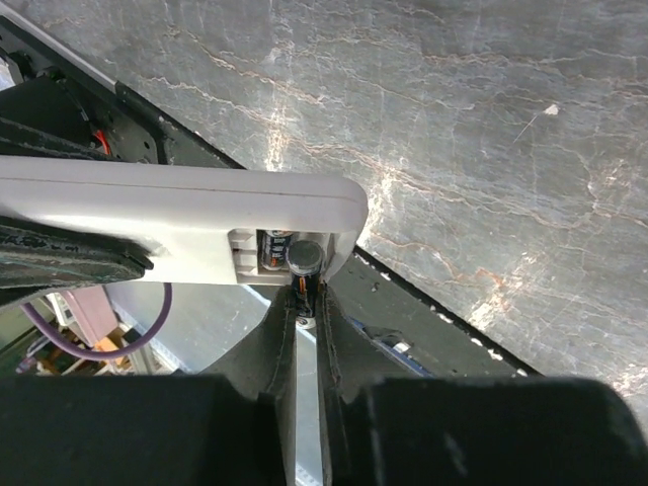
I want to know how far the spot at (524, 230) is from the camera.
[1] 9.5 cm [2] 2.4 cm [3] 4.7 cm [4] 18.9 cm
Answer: [4]
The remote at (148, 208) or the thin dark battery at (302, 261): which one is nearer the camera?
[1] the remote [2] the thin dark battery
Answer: [1]
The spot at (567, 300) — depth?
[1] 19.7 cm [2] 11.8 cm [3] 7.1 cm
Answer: [1]
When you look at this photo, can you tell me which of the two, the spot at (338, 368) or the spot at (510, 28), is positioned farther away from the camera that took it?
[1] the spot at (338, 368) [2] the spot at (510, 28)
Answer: [2]
